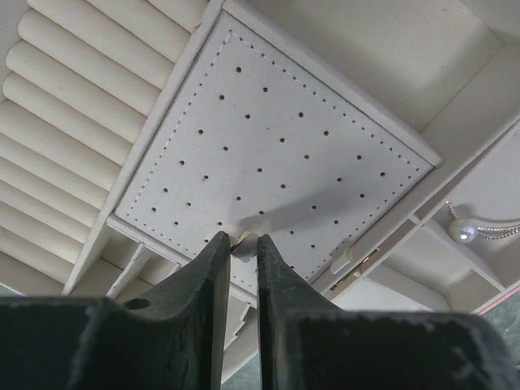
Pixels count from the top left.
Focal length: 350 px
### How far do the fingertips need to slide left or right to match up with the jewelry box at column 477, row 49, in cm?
right: 9.4 cm

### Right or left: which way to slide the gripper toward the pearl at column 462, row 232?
right

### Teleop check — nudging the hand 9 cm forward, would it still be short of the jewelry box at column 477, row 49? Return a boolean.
false

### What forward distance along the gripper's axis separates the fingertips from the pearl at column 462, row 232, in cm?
3.6 cm

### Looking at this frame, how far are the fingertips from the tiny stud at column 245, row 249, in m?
0.009 m

